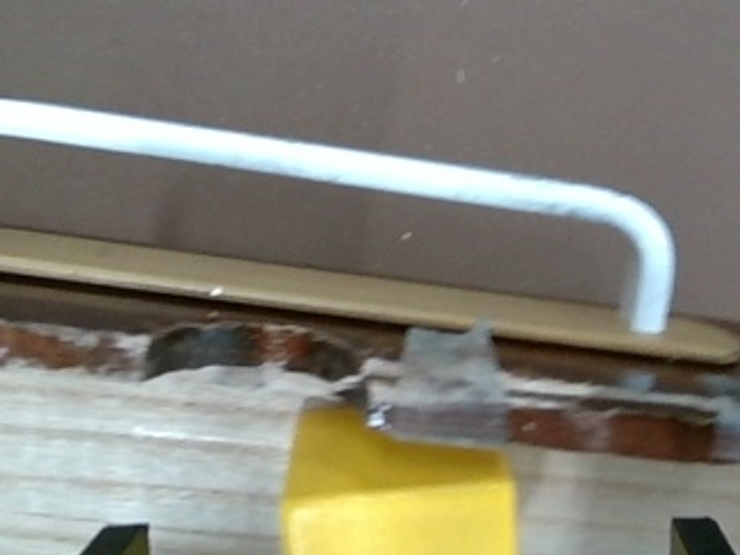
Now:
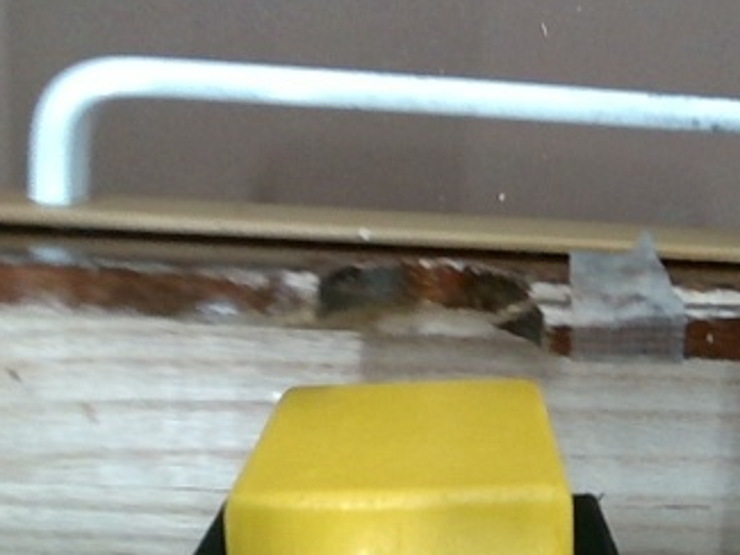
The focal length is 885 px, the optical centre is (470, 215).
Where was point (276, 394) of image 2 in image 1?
[137, 430]
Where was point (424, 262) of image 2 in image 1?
[268, 326]
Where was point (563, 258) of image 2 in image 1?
[404, 332]
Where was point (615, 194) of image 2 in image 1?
[519, 241]
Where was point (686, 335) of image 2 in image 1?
[506, 422]
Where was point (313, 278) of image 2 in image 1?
[145, 340]
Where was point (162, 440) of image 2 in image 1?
[19, 465]
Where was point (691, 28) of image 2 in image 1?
[604, 87]
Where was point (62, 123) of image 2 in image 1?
out of view
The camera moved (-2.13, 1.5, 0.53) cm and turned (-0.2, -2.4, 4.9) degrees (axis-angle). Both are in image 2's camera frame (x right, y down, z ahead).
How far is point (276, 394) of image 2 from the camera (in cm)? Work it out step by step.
Match in image 1: (137, 430)
Lens distortion: small
With the camera's turn undone = (137, 430) rotated by (0.2, 2.4, -4.9) degrees = (198, 449)
Shift in x = 198 − 276 = -78 px
Pixels from centre = 198 − 470 = -272 px
Depth = (focal length × move right − pixels from centre × move ahead) ÷ shift = (885 × (-2.13) − (-272) × 0.53) ÷ (-78) = (-1885.05 − (-144.16)) ÷ (-78) = -1740.89 ÷ (-78) = 22.3 cm
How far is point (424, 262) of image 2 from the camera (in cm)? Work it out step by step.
Match in image 1: (268, 326)
Lens distortion: small
With the camera's turn undone = (268, 326) rotated by (0.2, 2.4, -4.9) degrees = (317, 337)
Shift in x = 317 − 424 = -107 px
Pixels from centre = 317 − 470 = -153 px
Depth = (focal length × move right − pixels from centre × move ahead) ÷ shift = (885 × (-2.13) − (-153) × 0.53) ÷ (-107) = (-1885.05 − (-81.09)) ÷ (-107) = -1803.96 ÷ (-107) = 16.9 cm
